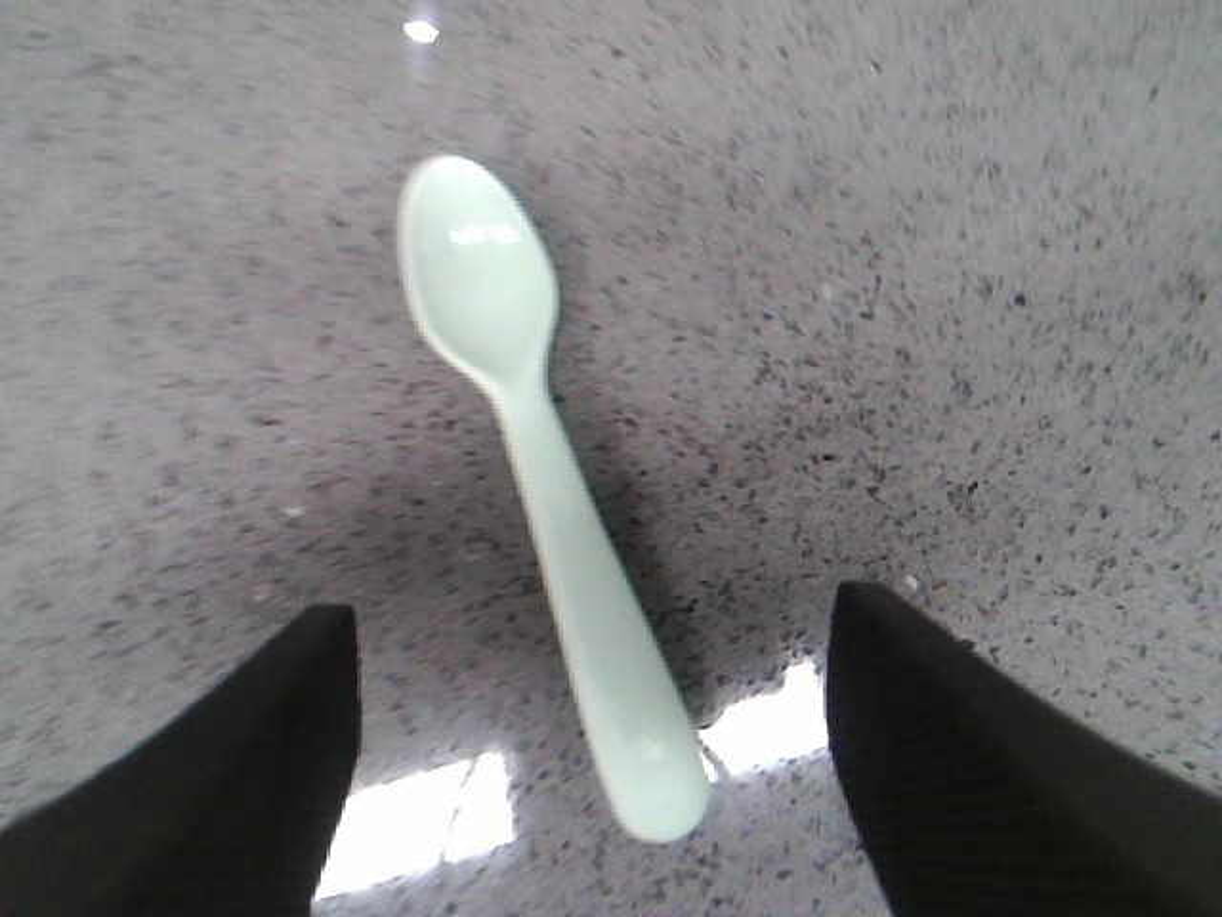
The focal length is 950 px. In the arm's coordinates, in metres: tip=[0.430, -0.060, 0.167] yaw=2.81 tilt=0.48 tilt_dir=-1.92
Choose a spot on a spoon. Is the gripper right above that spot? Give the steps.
Spoon: pixel (545, 490)
Going straight down, the gripper lands at: (575, 592)
Error right in the image ≈ -0.008 m
Error up in the image ≈ 0.023 m
Image right, in the arm's axes = (cos(yaw), sin(yaw)) = (cos(2.81), sin(2.81)) = (-0.946, 0.326)
Image up, in the arm's axes = (-sin(yaw), cos(yaw)) = (-0.326, -0.946)
Move = error right · image right + error up · image up = -0.008 · (-0.946, 0.326) + 0.023 · (-0.326, -0.946) = (0.000, -0.024) m
Target = tip + move = (0.430, -0.060) + (0.000, -0.024) = (0.430, -0.084) m
Distance to move = √(0.000² + (-0.024)²) = 0.024 m
Lined up (within 0.02 m)? 0.024 ≥ 0.02, so no
